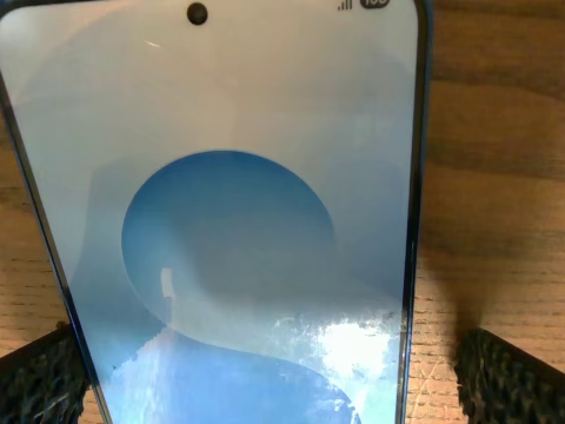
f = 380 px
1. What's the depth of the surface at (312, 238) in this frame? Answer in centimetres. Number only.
8.0
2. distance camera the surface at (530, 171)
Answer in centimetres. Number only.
8.0
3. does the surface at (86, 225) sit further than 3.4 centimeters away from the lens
yes
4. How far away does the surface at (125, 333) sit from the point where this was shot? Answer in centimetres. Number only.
8.7
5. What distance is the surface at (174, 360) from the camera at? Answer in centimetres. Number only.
9.0
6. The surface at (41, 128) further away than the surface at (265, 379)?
no
